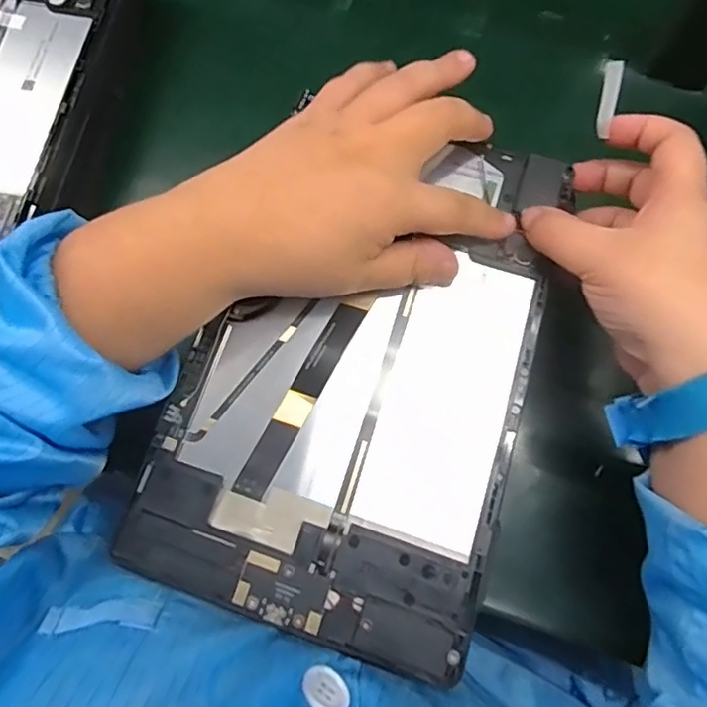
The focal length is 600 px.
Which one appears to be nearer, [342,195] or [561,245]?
[342,195]

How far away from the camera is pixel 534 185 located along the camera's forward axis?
289 mm

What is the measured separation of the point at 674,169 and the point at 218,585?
261 mm

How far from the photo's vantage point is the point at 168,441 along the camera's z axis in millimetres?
269

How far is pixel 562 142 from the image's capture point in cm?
38.1

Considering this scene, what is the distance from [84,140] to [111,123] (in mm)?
24

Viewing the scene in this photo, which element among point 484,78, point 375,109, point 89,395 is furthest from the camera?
point 484,78

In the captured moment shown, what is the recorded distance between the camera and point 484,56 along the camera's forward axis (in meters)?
0.40

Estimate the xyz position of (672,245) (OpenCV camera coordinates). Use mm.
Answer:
(130, -46, 240)

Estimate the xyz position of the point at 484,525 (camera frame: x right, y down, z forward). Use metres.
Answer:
(0.055, 0.068, 0.263)

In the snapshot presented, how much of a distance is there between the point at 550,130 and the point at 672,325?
0.21 metres

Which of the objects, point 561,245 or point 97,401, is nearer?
point 97,401

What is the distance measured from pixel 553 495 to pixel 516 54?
0.967 ft

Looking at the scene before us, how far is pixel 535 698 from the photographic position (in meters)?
0.32

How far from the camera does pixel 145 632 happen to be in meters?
0.23

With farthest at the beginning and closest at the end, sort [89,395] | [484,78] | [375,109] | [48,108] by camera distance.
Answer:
[484,78] → [48,108] → [375,109] → [89,395]

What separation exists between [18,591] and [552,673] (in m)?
0.38

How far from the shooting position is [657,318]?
0.768 ft

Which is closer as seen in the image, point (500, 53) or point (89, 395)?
point (89, 395)

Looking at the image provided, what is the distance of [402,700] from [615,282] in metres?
0.18

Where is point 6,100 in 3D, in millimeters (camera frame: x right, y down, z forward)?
(-210, -156, 341)

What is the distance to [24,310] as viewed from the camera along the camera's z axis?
0.714 feet

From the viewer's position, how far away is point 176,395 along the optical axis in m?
0.27
